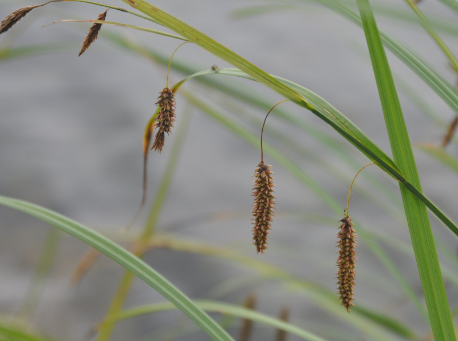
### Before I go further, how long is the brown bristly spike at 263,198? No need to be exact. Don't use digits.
Five centimetres

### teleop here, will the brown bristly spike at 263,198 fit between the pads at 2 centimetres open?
Yes

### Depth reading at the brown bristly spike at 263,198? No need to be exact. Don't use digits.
Twenty-six centimetres

